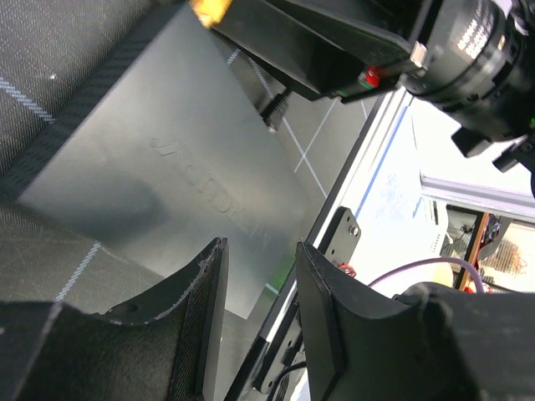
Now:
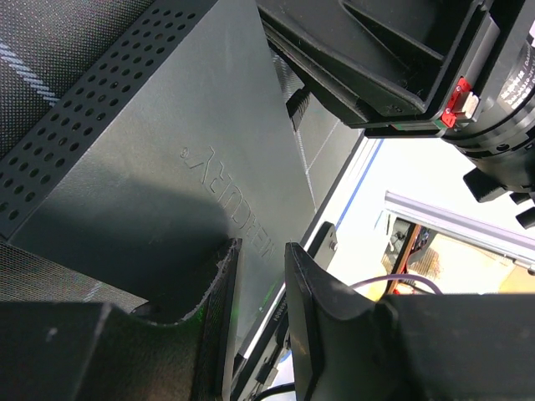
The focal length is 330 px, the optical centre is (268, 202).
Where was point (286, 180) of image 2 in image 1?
[260, 156]
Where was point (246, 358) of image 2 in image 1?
[269, 341]
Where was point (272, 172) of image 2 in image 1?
[241, 149]
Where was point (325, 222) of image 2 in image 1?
[340, 207]
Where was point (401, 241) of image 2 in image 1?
[469, 235]
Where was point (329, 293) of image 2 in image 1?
on the gripper
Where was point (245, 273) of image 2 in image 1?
[231, 243]
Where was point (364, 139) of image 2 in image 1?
[375, 121]
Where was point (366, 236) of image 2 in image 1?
[404, 224]
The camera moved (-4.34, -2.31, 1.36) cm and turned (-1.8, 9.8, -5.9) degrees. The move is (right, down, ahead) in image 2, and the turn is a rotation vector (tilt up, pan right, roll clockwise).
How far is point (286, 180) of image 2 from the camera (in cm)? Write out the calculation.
Match in image 1: (260, 156)
Lens distortion: small
Without the rotation = (260, 156) rotated by (1.8, -9.8, 5.9) degrees = (208, 141)
Shift in x = 208 − 286 = -78 px
Pixels from centre = 208 − 268 = -60 px
Depth = (focal length × move right − pixels from centre × move ahead) ÷ shift = (330 × (-4.34) − (-60) × 1.36) ÷ (-78) = (-1432.2 − (-81.6)) ÷ (-78) = -1350.6 ÷ (-78) = 17.3 cm
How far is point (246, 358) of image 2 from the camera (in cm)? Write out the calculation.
Match in image 1: (269, 341)
Lens distortion: small
Without the rotation = (269, 341) rotated by (1.8, -9.8, 5.9) degrees = (199, 328)
Shift in x = 199 − 246 = -47 px
Pixels from centre = 199 − 268 = -69 px
Depth = (focal length × move right − pixels from centre × move ahead) ÷ shift = (330 × (-4.34) − (-69) × 1.36) ÷ (-47) = (-1432.2 − (-93.84)) ÷ (-47) = -1338.36 ÷ (-47) = 28.5 cm
